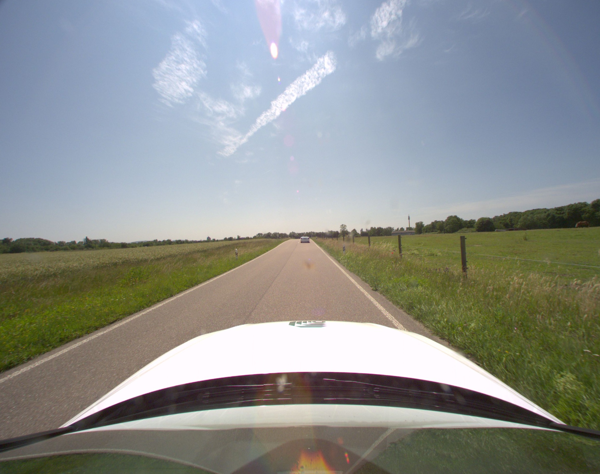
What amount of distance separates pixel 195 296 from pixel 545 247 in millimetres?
19135

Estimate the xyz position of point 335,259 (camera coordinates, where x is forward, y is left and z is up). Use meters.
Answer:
(14.11, -1.99, -1.48)

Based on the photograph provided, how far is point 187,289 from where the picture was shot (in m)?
7.35

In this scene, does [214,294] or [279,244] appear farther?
[279,244]

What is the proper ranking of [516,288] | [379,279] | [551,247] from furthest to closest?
[551,247] > [379,279] > [516,288]

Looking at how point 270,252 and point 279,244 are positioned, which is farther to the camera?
point 279,244

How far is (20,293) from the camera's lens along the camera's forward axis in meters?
7.54

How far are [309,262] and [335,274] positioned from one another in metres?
4.10

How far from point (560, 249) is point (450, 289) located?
13186mm

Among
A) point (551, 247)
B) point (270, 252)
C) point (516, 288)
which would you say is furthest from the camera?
point (270, 252)

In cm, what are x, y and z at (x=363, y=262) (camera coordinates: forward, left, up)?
(1096, -291, -131)

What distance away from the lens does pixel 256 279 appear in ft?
26.8

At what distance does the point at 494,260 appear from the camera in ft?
32.3

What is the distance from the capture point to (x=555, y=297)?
12.9ft

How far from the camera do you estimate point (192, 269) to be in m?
8.40

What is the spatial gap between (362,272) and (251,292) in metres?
4.07

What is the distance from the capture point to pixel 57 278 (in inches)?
355

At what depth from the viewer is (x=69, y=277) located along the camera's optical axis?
8.93 m

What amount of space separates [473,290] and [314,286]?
12.6ft

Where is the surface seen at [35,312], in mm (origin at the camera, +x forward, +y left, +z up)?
(4809, 5746, -1615)

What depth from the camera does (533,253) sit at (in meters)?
11.7

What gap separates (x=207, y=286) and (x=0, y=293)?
6.06m

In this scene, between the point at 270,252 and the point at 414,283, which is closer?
the point at 414,283
